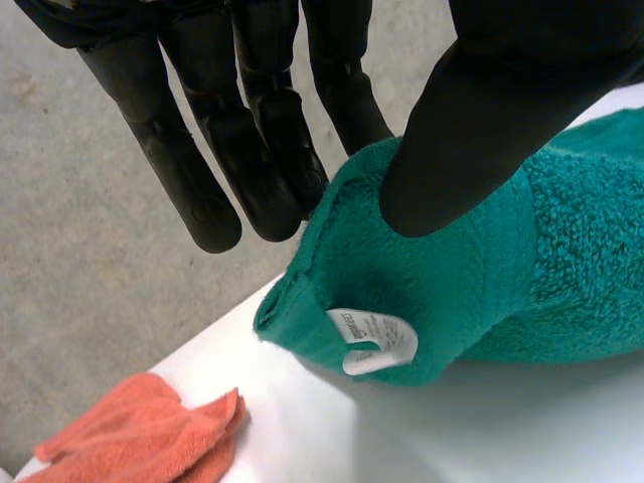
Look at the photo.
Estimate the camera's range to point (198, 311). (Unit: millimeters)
Point (198, 311) sits about 624 millimeters away.
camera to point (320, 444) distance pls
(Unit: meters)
Somewhere near 0.289 meters.
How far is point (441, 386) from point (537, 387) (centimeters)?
Somewhere around 6.3 centimeters.
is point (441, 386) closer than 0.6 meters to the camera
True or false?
True
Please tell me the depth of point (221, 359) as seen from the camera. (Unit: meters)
I'd say 0.496 meters.
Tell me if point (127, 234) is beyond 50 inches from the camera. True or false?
False
